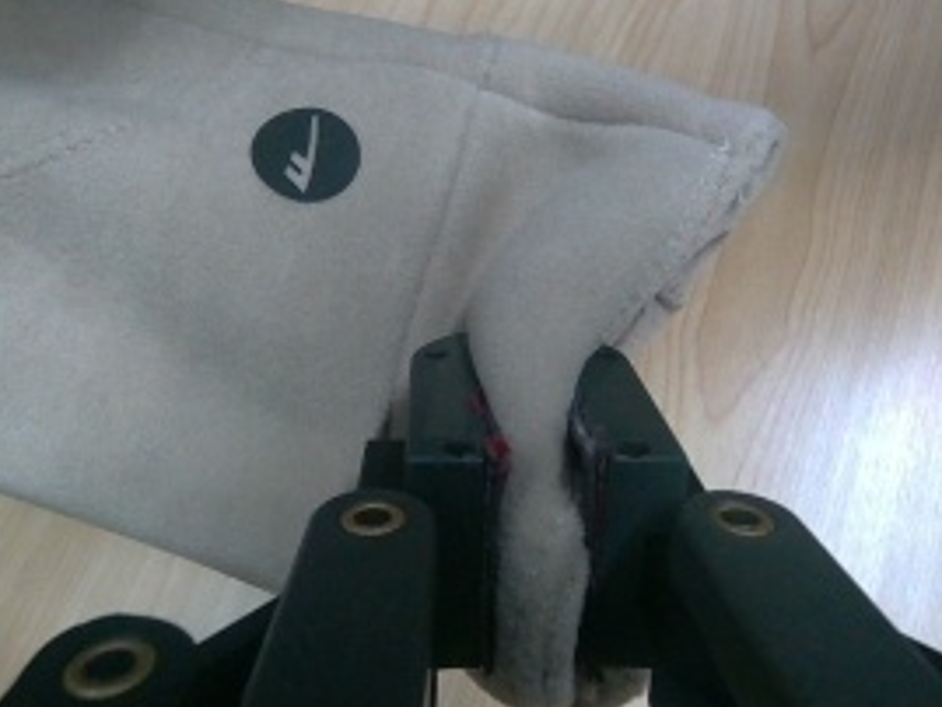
Input: Let's figure out how wide the round dark logo is. Answer in m.
Output: 0.022 meters
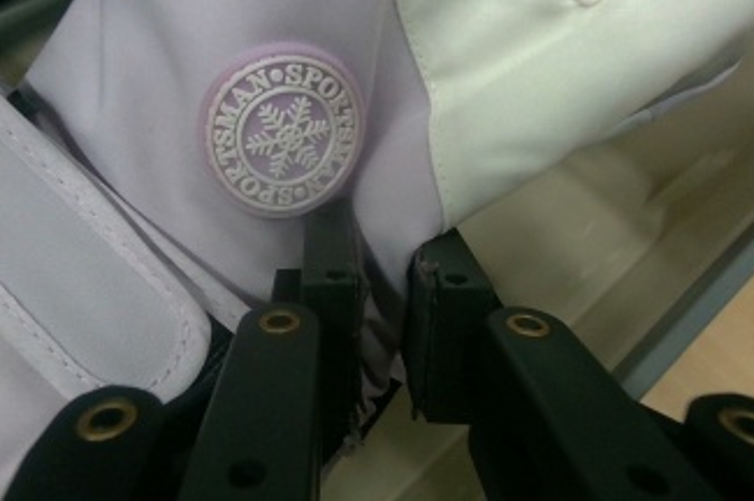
Input: Let's figure out how wide the round snowflake badge is.
A. 0.051 meters B. 0.026 meters
Output: B.
